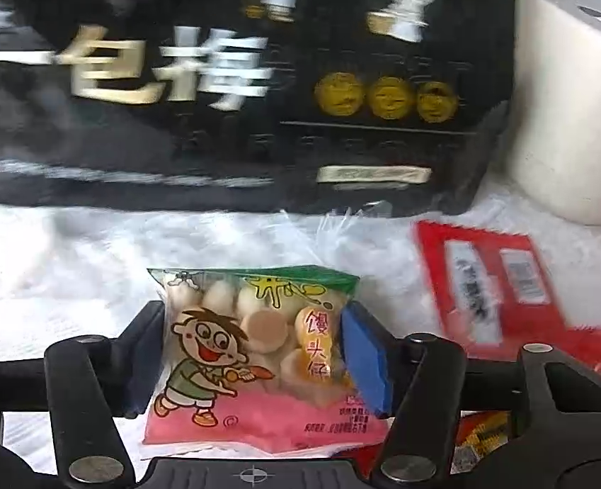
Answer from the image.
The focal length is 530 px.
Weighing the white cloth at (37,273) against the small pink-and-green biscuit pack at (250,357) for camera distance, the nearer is the small pink-and-green biscuit pack.
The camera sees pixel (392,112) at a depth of 20 centimetres.
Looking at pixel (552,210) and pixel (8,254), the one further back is pixel (552,210).
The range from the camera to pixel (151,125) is 19 centimetres.
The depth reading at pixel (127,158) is 19 centimetres.
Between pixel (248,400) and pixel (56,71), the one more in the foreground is pixel (248,400).
